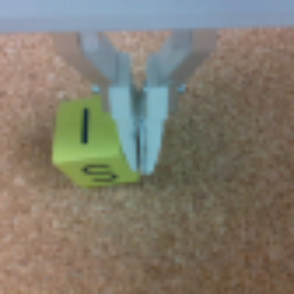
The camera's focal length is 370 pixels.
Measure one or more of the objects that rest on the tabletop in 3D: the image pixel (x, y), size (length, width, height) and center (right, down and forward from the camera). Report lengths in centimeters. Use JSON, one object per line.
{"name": "yellow-green letter cube", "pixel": [85, 138], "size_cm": [3.5, 3.1, 4.9], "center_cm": [-2.4, 0.1, 18.6]}

